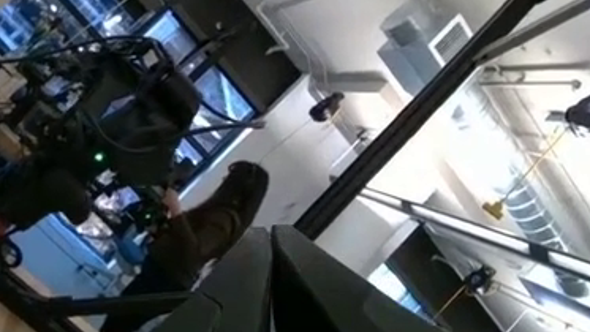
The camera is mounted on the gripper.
As seen in the photo, which lies farther from the camera: the point at (87, 13) or the point at (364, 285)? Tell me briefly. Answer: The more distant is the point at (87, 13).
Need depth of the point at (283, 138) from the camera. Measure in meters. Tell me briefly. Answer: Its depth is about 4.67 m.
Depth to the point at (84, 274), please. Measure in meters. Tell me briefly. Answer: Estimated at 3.73 m.
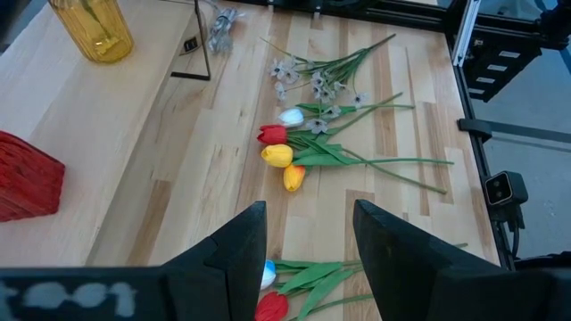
As seen in the photo, which lies farther from the camera: the point at (426, 267) or the point at (184, 234)? Tell me briefly. Answer: The more distant is the point at (184, 234).
Need depth of the point at (115, 184) from the camera. Measure in meters. Tell me briefly. Answer: Its depth is about 0.28 m.
Depth to the point at (100, 293), please. Measure in meters. Tell me briefly. Answer: Estimated at 0.04 m.
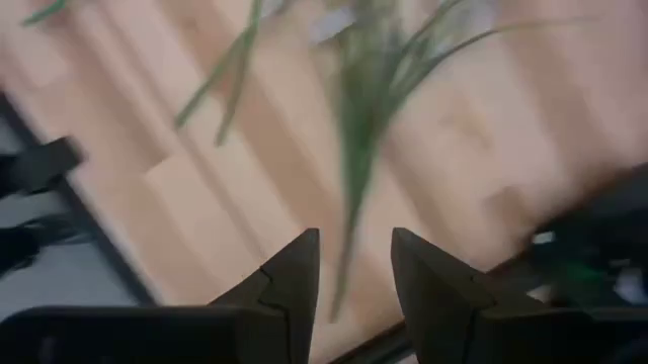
Need depth of the point at (342, 310) from the camera. Measure in meters. Tell me briefly. Answer: Its depth is about 0.29 m.
Depth to the point at (431, 26), please. Measure in meters. Tell me briefly. Answer: Estimated at 0.26 m.
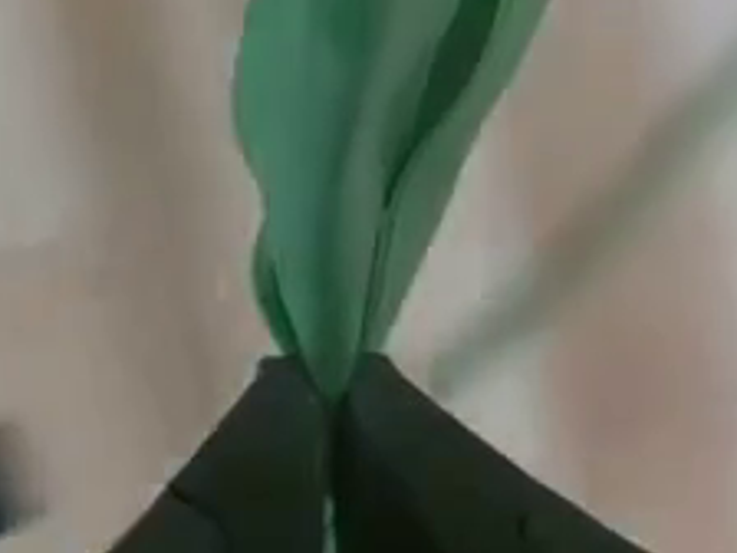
Need depth of the point at (343, 386) from the camera. Measure in meters. Tell me briefly. Answer: Its depth is about 0.10 m.
Depth to the point at (462, 363), please. Measure in meters. Tell me briefly. Answer: Estimated at 0.23 m.
